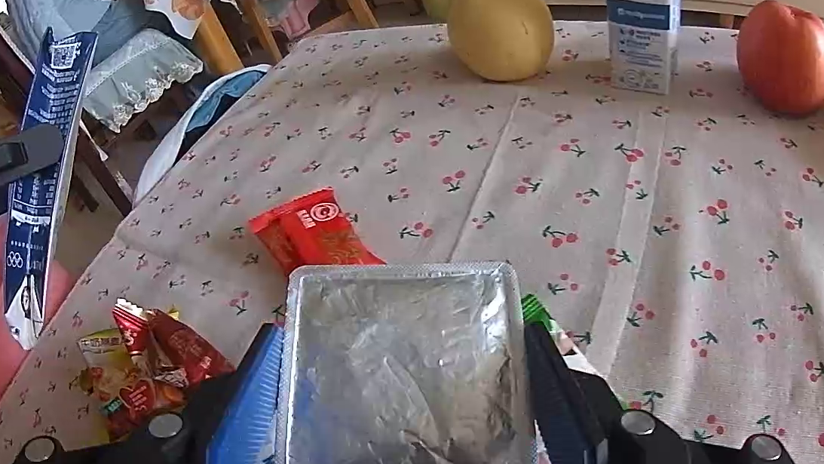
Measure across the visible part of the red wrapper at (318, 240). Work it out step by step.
True size ≈ 4.8 cm
Endpoints: (279, 269), (348, 219)
Size in pixels = √((348 − 279)² + (269 − 219)²) = 85 px
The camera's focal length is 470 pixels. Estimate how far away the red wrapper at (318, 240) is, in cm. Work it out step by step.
Distance from the camera = focal length × true size / size in pixels = 470 × 4.8 / 85 = 26.5 cm
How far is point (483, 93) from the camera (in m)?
0.33
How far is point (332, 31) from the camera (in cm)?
175.7
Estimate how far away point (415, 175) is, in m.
0.29
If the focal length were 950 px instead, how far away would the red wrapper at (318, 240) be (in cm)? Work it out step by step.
Distance from the camera = focal length × true size / size in pixels = 950 × 4.8 / 85 = 53.6 cm
